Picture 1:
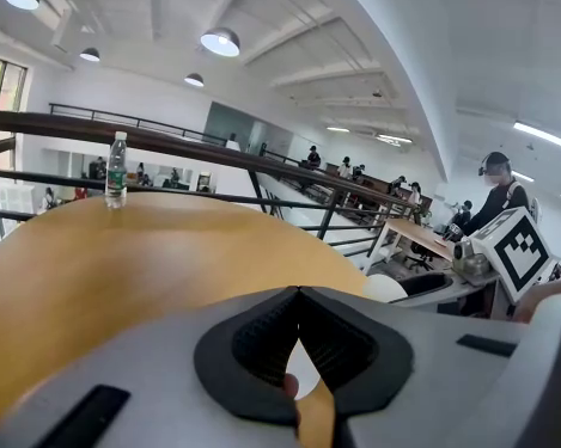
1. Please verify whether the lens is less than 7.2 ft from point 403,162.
Nope.
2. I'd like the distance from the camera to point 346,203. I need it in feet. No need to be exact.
The range from the camera to point 346,203 is 16 ft.
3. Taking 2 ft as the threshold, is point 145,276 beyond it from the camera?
Nope.
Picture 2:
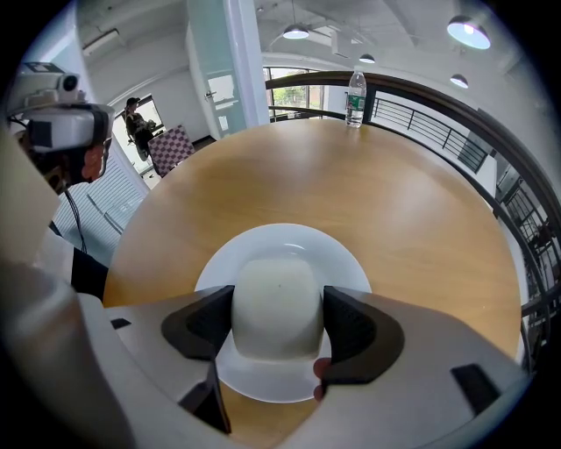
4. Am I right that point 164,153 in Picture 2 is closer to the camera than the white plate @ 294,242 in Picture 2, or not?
Nope.
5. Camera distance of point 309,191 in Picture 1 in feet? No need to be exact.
The camera sees point 309,191 in Picture 1 at a depth of 17 ft.
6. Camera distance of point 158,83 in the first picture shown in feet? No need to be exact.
The z-distance from the camera to point 158,83 in the first picture shown is 13 ft.
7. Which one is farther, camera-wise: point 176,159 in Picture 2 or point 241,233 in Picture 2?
Of point 176,159 in Picture 2 and point 241,233 in Picture 2, the one sitting further away is point 176,159 in Picture 2.
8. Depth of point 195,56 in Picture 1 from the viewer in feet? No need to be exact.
The distance between the lens and point 195,56 in Picture 1 is 12 ft.
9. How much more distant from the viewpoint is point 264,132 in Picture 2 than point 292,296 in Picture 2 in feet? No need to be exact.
The range offset of point 264,132 in Picture 2 beyond point 292,296 in Picture 2 is 1 ft.
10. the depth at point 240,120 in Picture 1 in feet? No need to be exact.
Seen from the camera, point 240,120 in Picture 1 lies at a depth of 18 ft.
